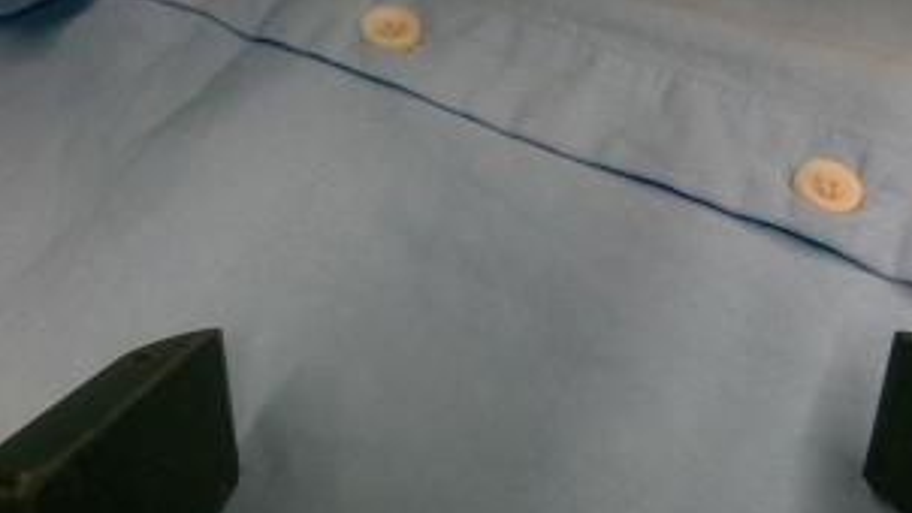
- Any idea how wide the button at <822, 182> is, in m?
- approx. 0.015 m
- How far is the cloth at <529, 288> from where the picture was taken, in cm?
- approx. 12.0 cm
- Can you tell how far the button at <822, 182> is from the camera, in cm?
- approx. 14.6 cm
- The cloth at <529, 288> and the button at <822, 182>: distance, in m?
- approx. 0.076 m
